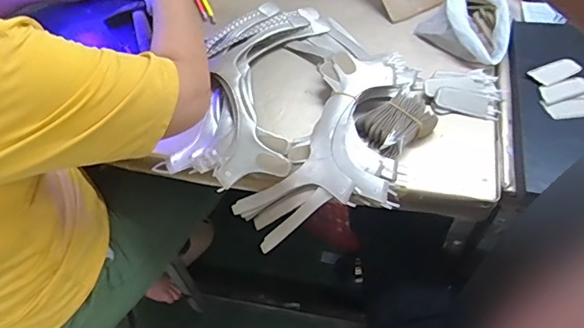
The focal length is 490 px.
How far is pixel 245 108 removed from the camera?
648 mm

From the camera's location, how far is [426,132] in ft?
2.134

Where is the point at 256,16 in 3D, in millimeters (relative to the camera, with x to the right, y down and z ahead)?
(-55, -232, 770)

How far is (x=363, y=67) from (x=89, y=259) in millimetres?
451

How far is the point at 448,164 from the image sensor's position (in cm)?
63.2

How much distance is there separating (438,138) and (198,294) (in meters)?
0.798

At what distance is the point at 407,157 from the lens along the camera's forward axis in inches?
25.02

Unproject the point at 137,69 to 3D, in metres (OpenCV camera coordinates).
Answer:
(-0.165, -0.101, 0.526)

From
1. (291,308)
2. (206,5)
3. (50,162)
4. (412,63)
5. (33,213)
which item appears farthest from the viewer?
(291,308)

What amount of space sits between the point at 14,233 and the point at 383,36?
57.4 centimetres

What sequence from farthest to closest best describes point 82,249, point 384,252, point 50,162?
point 384,252, point 82,249, point 50,162

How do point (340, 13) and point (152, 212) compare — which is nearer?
point (340, 13)

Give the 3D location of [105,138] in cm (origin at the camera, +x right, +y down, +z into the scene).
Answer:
(-19.5, -2.7, 51.4)

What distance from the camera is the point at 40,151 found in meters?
0.471

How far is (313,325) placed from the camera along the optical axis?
1188mm

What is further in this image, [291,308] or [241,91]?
[291,308]

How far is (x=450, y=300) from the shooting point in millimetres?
653

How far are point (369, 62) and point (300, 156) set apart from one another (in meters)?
0.179

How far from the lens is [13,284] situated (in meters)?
0.555

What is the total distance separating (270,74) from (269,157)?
0.549ft

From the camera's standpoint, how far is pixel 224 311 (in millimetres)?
1229

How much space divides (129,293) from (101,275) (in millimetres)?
83
